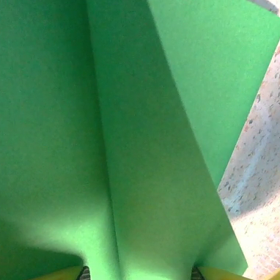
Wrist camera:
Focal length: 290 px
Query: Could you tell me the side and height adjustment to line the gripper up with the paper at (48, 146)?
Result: Left: 0.020 meters / up: 0.050 meters.
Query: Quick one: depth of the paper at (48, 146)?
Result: 0.062 meters.
